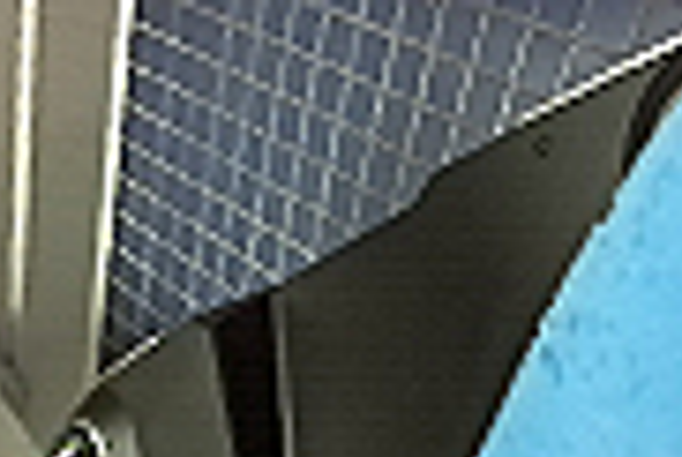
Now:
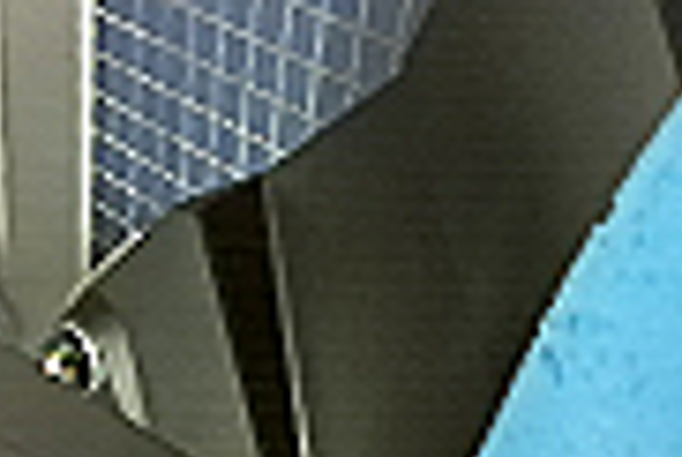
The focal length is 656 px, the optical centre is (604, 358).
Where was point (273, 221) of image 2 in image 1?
[280, 335]
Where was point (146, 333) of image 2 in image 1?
[153, 429]
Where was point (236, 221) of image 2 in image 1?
[247, 337]
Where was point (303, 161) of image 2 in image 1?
[313, 280]
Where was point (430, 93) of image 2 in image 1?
[431, 247]
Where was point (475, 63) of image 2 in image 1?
[472, 227]
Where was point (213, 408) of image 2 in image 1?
out of view
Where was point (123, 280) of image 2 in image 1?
[134, 383]
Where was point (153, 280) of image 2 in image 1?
[165, 384]
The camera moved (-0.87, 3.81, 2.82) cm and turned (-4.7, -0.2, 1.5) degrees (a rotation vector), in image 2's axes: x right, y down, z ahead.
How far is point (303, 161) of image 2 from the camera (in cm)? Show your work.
Same point in image 1: (313, 280)
Lens distortion: small
Without the rotation = (313, 280) rotated by (4.7, 0.2, -1.5) degrees = (309, 233)
Parallax in y = 233 - 161 = 72 px
Pixels from centre = 233 - 358 = -125 px
Depth = (focal length * move down - pixels from centre * move ahead) / parallax = (656 * 3.81 - (-125) * 2.82) / 72 = (2499.36 - (-352.5)) / 72 = 2851.86 / 72 = 39.6 cm
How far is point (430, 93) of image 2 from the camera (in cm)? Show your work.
Same point in image 1: (431, 247)
Lens distortion: small
Without the rotation = (431, 247) rotated by (4.7, 0.2, -1.5) degrees = (427, 196)
Parallax in y = 196 - 93 = 103 px
Pixels from centre = 196 - 358 = -162 px
Depth = (focal length * move down - pixels from centre * move ahead) / parallax = (656 * 3.81 - (-162) * 2.82) / 103 = (2499.36 - (-456.84)) / 103 = 2956.2 / 103 = 28.7 cm
